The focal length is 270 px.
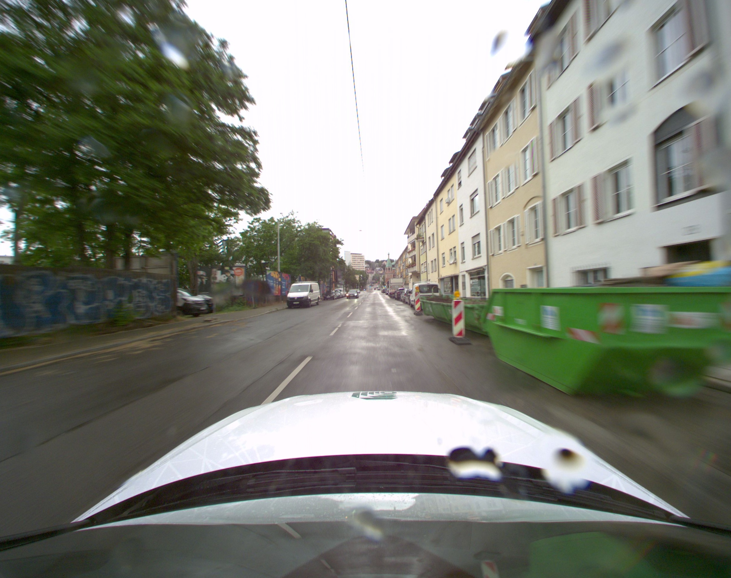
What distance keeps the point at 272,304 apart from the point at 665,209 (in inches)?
1061

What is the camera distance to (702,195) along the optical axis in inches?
257

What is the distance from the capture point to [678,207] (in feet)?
23.2

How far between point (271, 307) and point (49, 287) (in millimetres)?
14532

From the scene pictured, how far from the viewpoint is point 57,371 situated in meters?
5.15

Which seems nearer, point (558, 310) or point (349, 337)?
point (558, 310)

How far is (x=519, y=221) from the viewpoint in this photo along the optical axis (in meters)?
14.7

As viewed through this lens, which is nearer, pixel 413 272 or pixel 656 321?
pixel 656 321

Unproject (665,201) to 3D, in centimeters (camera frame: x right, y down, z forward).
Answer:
(797, -228, 740)

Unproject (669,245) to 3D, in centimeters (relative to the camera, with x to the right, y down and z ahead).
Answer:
(813, -112, 743)

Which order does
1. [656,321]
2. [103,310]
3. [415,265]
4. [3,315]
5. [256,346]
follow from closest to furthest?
[656,321], [256,346], [3,315], [103,310], [415,265]

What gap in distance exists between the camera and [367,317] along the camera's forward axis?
1359cm

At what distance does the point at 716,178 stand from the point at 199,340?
1377cm

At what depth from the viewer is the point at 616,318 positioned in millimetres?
3239

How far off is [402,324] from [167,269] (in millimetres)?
12819

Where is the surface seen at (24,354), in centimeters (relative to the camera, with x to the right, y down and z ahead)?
(-796, 152, 630)

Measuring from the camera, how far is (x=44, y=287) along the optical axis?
8668mm

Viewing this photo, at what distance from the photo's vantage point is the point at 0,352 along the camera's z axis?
6.46 meters

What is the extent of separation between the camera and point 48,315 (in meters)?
8.73

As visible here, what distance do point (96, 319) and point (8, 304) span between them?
2.43 meters

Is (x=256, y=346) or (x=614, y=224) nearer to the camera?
(x=256, y=346)

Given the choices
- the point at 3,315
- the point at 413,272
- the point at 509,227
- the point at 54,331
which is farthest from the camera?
the point at 413,272

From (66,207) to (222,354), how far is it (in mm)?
9171
